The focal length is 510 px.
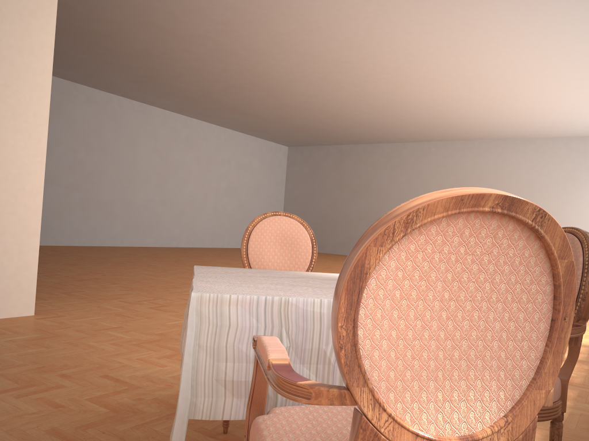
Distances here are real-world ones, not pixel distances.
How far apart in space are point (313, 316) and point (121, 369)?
192cm

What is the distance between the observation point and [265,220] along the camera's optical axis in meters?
2.55

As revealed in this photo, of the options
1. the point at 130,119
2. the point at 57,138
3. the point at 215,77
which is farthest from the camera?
the point at 130,119

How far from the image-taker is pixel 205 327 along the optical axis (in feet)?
4.05

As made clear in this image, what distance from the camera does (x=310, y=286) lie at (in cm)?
156

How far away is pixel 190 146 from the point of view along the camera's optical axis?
1572cm

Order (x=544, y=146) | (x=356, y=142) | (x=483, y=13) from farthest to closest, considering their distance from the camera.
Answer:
1. (x=356, y=142)
2. (x=544, y=146)
3. (x=483, y=13)

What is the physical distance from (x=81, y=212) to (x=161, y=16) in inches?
257

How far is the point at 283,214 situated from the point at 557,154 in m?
14.4

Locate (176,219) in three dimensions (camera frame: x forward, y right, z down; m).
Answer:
(15.44, -3.56, -0.23)

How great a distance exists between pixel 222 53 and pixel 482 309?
374 inches

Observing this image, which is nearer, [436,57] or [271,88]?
[436,57]

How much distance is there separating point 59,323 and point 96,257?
6330mm

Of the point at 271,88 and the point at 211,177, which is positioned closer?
the point at 271,88

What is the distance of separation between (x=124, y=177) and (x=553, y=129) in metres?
11.6

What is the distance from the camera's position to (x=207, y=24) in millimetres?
8155

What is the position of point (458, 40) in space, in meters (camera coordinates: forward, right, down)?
(8.06, 2.60, -2.95)

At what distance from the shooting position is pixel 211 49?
30.6 ft

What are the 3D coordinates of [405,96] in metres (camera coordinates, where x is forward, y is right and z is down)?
(11.55, 2.52, -2.95)

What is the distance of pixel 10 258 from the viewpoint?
391 cm

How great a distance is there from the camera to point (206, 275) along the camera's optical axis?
5.44 feet

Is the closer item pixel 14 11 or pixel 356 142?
pixel 14 11

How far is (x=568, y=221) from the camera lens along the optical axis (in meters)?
14.4
